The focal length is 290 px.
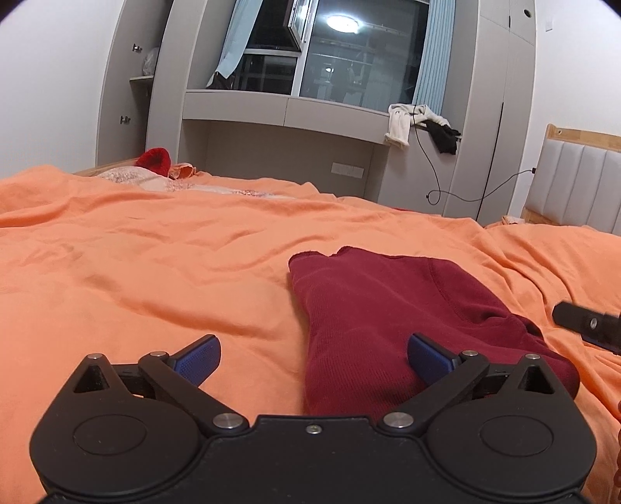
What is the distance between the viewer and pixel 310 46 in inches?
79.07

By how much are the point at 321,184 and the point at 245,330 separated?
7.244ft

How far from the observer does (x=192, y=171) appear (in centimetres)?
121.8

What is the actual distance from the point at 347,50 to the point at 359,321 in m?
2.700

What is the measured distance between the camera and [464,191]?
1.748 metres

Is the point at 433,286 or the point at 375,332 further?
the point at 433,286

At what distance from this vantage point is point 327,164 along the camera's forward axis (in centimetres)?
224.7

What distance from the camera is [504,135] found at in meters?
1.565

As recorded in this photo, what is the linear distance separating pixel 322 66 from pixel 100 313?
263.1cm

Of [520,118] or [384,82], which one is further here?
[384,82]

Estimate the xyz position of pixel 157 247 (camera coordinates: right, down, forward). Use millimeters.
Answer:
(-220, -29, 366)

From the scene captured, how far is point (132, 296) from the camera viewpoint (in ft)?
0.750

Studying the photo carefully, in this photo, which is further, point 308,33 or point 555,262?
point 308,33

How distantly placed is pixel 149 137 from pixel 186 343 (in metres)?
2.041

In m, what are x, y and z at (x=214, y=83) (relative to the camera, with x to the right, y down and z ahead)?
(-0.705, -1.302, 1.658)

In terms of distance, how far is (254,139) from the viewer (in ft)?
7.088

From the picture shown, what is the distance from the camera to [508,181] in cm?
168.6

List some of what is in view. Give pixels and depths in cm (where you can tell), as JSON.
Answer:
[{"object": "orange bedspread", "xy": [155, 252], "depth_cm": 35.1}, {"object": "padded headboard", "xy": [578, 185]}, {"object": "grey window ledge", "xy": [287, 113]}, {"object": "dark red garment", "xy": [388, 306]}, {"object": "hanging cable", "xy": [437, 182]}]
